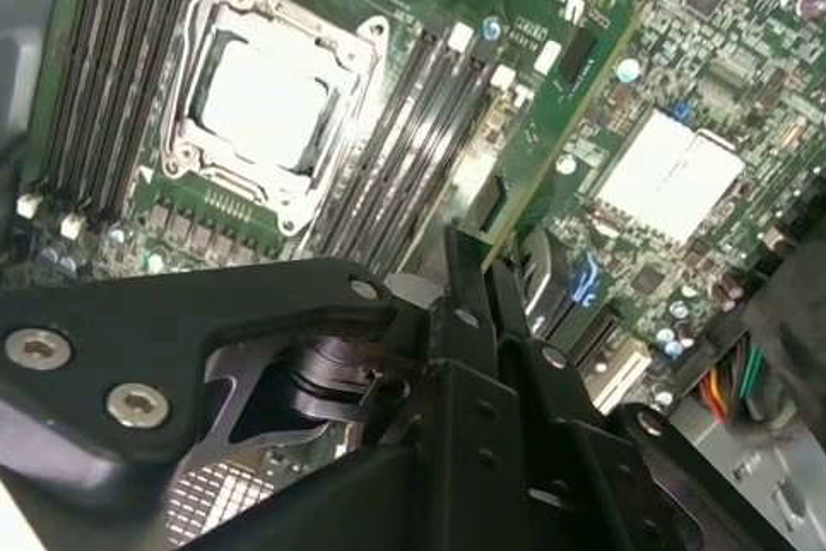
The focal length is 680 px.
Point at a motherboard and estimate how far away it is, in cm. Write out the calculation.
Location: (339, 79)
Edge pixels: (51, 35), (805, 193)
Apparent size = √((805 - 51)² + (193 - 35)²) = 770 px
Physical size ≈ 31.6 cm
Depth = focal length · physical size / apparent size = 680 · 31.6 / 770 = 27.9 cm
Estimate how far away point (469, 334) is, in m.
0.12
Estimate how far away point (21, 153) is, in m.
0.30
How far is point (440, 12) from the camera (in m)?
0.26
